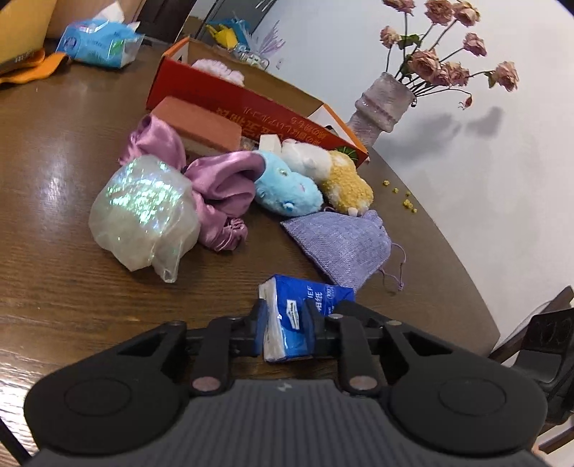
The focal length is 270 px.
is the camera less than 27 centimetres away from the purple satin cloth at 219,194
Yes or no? Yes
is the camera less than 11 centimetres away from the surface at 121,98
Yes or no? No
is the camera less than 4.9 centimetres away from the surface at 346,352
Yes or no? No
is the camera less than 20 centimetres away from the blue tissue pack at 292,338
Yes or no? Yes
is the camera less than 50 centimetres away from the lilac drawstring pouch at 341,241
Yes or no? Yes
